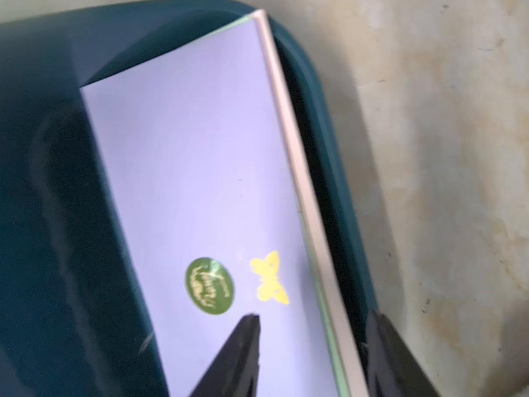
How far forward of the tool tip is the dark teal storage box at (37, 328), along the tool axis, in centimetres? Answer in JSON. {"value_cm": 2.2}
What is the remaining forward travel for the fingers to reach the sticker at (210, 284), in centimetres? Answer in JSON. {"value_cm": 4.1}
Which way must you shift to be aligned with the sticker at (210, 284): left or right? Answer in JSON. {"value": "left"}
Say whether the arm needs to shift left or right to align with the dark teal storage box at (37, 328). Answer in JSON. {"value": "left"}
